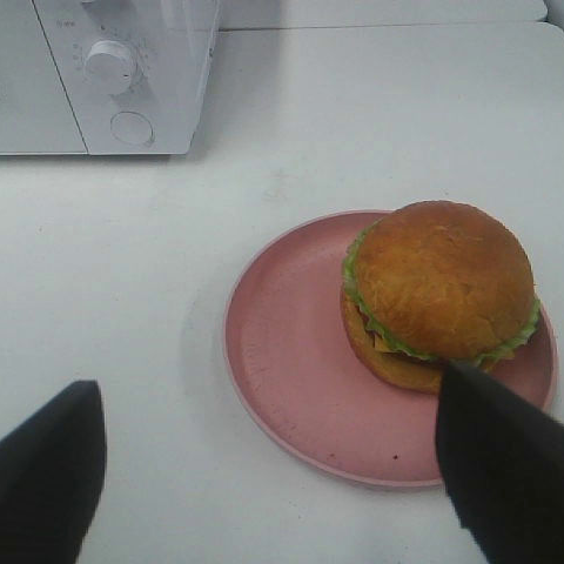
Prompt: What is the Euclidean distance from the gripper fingertips to the round pink plate @ x=284, y=354?
A) 19.3 in
B) 11.4 in
Response: B) 11.4 in

Prompt: how far is the burger @ x=437, y=295 in front of gripper along the direction its pointing
A) 10.8 in
B) 15.3 in
C) 7.6 in
Response: C) 7.6 in

Prompt: Are the gripper and the burger @ x=437, y=295 aligned to within 2 in?
A) Yes
B) No
Response: B) No

